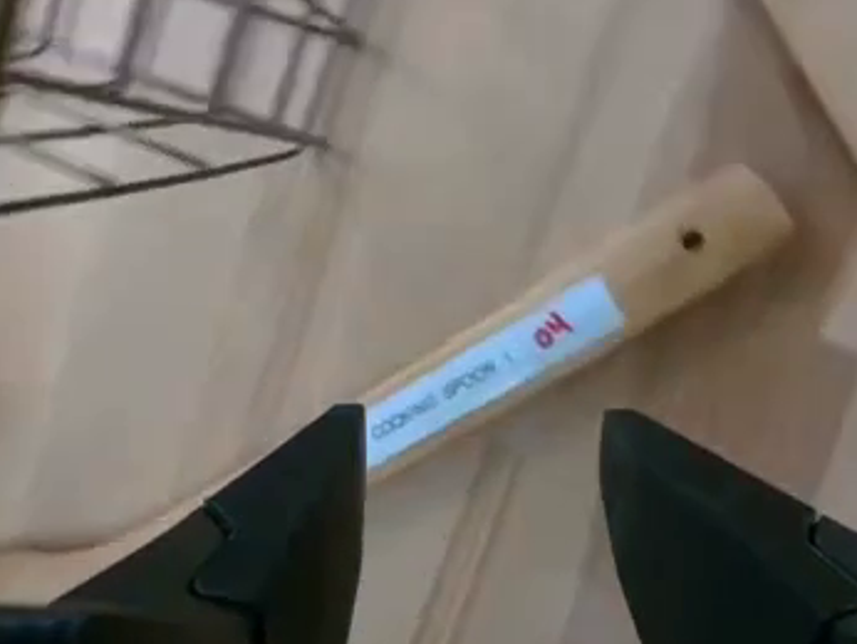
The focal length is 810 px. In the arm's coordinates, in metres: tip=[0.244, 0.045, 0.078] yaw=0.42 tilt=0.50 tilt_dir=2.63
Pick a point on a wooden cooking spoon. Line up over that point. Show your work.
Wooden cooking spoon: pixel (568, 333)
Where the gripper would land: (568, 416)
Error right in the picture ≈ 0.001 m
Error up in the picture ≈ 0.019 m
Picture right, in the arm's axes = (cos(yaw), sin(yaw)) = (cos(0.42), sin(0.42)) = (0.913, 0.408)
Picture up, in the arm's axes = (-sin(yaw), cos(yaw)) = (-0.408, 0.913)
Move = error right × picture right + error up × picture up = 0.001 × (0.913, 0.408) + 0.019 × (-0.408, 0.913) = (-0.007, 0.018) m
Goal = tip + move = (0.244, 0.045) + (-0.007, 0.018) = (0.237, 0.063) m
Length of the move = √((-0.007)² + 0.018²) = 0.019 m
Lined up already (within 0.02 m)? 0.019 < 0.02, so yes
